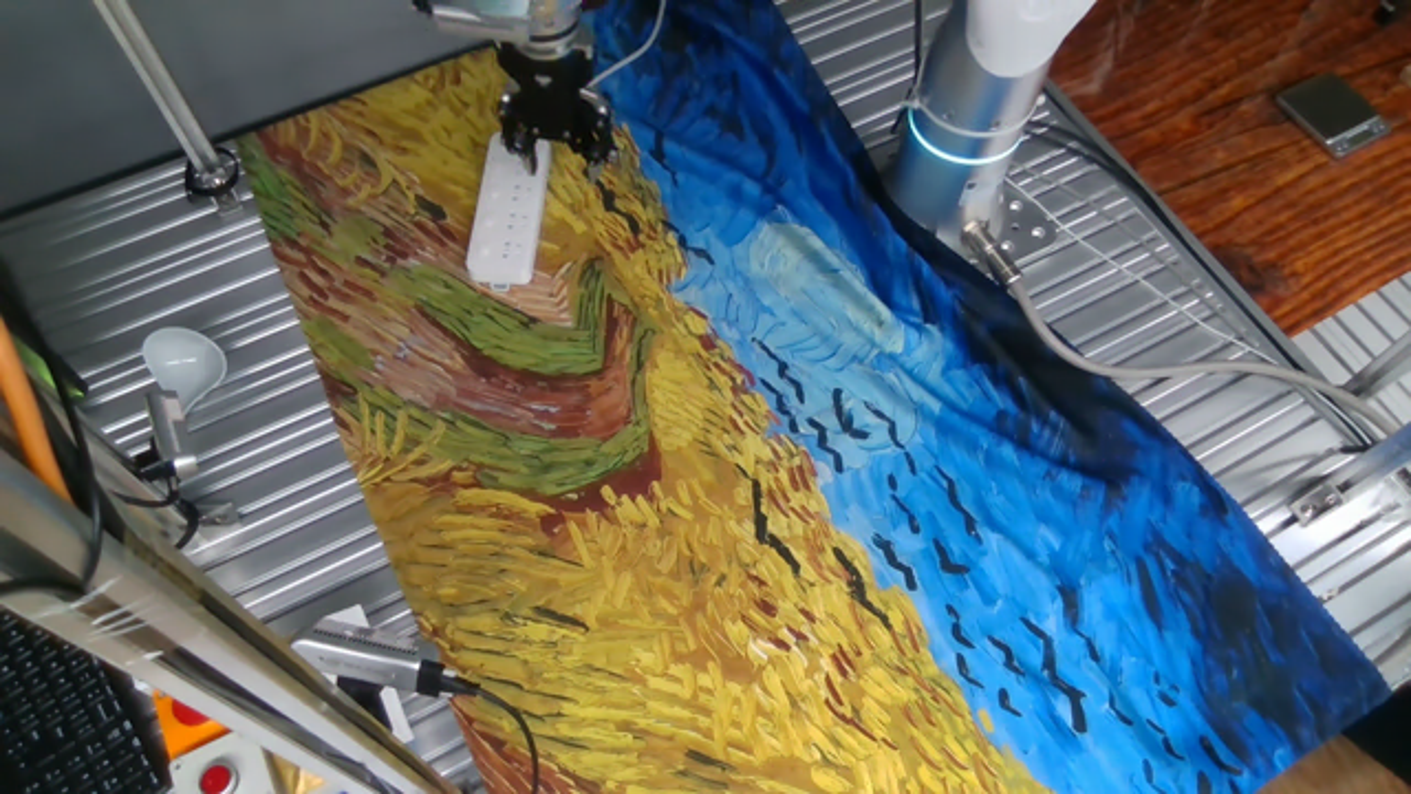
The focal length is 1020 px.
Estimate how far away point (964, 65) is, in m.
0.979
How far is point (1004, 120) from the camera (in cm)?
102.9
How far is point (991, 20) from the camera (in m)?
0.912
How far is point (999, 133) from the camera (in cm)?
104.6
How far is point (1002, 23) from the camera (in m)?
0.912
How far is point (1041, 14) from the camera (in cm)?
90.5
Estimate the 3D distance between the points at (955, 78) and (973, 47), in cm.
4.7
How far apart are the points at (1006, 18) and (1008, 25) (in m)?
0.009
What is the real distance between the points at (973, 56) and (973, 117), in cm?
7.7
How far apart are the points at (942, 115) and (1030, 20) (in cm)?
15.0
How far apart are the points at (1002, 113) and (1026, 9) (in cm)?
13.4
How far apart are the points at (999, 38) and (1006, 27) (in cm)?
1.4
